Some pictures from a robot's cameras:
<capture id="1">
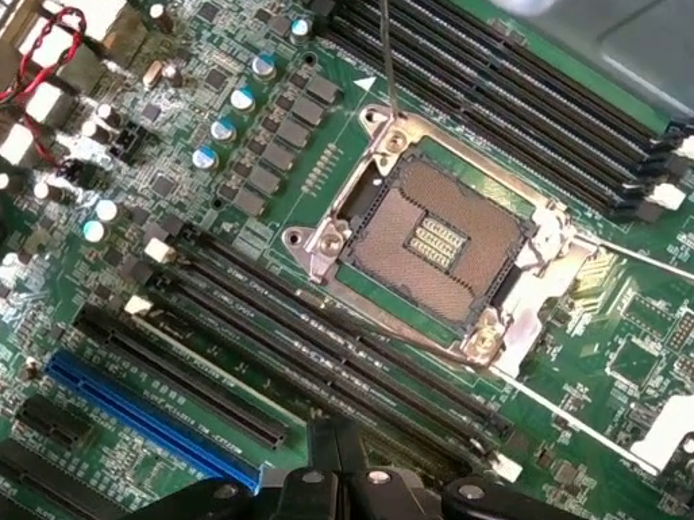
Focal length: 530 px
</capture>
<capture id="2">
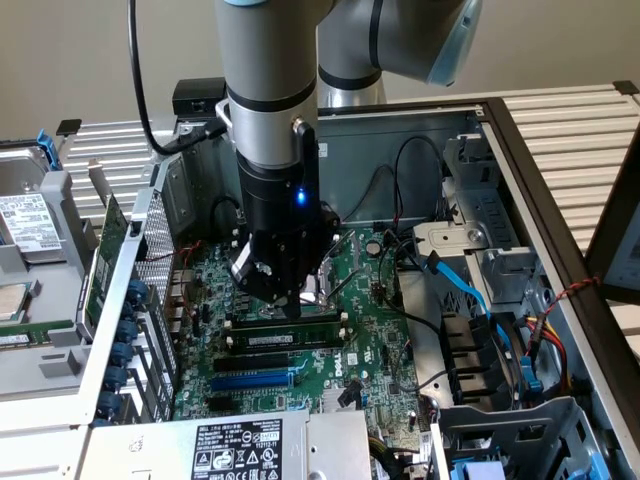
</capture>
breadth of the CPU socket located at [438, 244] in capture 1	86 mm
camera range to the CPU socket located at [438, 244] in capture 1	207 mm
